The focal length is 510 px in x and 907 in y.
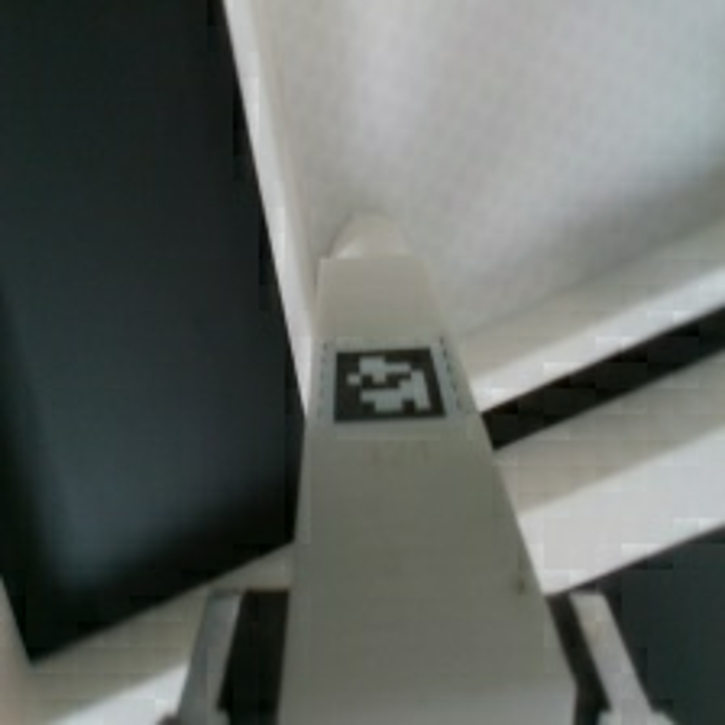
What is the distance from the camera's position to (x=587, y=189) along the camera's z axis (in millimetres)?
179

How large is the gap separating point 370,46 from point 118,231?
0.097 meters

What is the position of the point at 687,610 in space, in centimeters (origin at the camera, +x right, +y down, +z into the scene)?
(13.1, 5.9, 21.0)

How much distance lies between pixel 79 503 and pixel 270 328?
0.088 meters

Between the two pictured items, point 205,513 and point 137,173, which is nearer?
point 137,173

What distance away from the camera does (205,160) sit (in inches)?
7.05

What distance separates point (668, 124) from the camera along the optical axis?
0.175 m

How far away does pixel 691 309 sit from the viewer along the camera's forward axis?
161 millimetres

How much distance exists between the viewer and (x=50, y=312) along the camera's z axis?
19.0cm

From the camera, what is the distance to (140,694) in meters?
0.184

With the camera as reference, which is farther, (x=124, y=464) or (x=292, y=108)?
(x=124, y=464)

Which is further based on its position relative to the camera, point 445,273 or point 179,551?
point 179,551

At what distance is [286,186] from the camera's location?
0.162 m

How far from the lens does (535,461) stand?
0.180m

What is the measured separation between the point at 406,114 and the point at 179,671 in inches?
5.35

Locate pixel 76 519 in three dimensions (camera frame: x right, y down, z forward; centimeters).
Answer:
(-11.6, 3.7, 20.5)

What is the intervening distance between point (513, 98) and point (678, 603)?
0.136 m

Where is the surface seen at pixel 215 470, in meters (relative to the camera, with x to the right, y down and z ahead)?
(-0.060, 0.025, 0.201)

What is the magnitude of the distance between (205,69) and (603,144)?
0.137 m

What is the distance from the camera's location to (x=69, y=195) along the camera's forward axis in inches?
7.15

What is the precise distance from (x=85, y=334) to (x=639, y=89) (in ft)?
0.665
